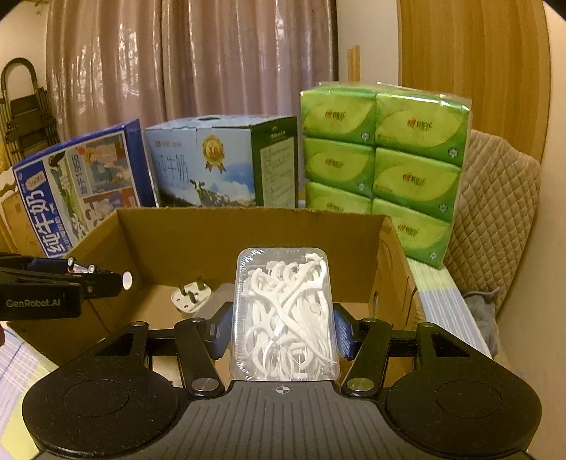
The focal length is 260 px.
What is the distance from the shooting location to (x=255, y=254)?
0.145 metres

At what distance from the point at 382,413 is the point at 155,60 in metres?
1.532

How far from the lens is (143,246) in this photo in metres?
0.321

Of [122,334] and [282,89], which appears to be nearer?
[122,334]

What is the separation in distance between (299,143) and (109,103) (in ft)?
4.632

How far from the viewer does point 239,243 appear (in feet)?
0.968

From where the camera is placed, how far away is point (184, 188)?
0.438m

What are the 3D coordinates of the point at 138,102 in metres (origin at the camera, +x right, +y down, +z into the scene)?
(-0.795, -0.788, 1.152)

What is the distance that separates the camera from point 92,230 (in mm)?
254

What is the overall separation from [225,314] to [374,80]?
2.288ft

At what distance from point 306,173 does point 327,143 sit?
7.4 cm

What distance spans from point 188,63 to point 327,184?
1133mm

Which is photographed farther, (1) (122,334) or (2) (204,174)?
(2) (204,174)

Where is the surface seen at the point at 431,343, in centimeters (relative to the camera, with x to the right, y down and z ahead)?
(4.7, 3.1, 7.0)

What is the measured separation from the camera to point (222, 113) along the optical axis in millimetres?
1225

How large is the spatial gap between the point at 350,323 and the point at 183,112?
4.485 feet

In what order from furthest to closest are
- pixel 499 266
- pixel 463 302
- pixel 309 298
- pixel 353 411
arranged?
1. pixel 499 266
2. pixel 463 302
3. pixel 309 298
4. pixel 353 411

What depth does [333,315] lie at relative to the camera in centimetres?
12.0

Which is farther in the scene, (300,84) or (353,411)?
(300,84)

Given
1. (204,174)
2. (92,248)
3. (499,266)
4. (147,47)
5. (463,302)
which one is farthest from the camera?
(147,47)

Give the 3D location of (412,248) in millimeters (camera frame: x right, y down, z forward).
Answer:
(203, 6, 379)

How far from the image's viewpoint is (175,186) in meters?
0.450

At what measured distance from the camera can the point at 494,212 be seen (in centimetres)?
47.6
